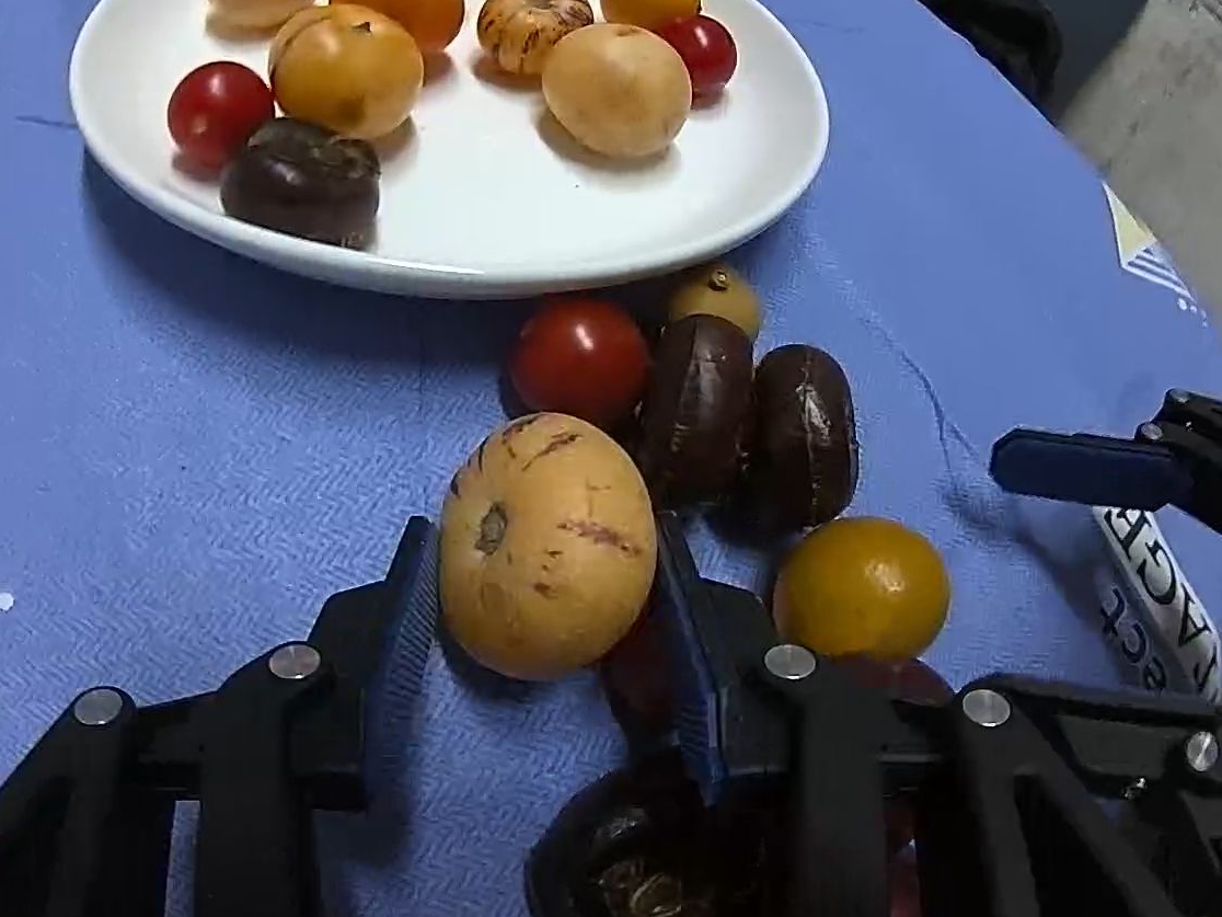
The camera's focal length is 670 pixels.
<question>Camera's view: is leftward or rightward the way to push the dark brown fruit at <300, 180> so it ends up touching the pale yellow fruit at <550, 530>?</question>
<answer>rightward</answer>
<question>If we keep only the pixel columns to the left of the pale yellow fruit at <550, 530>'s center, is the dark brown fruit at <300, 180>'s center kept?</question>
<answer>yes</answer>
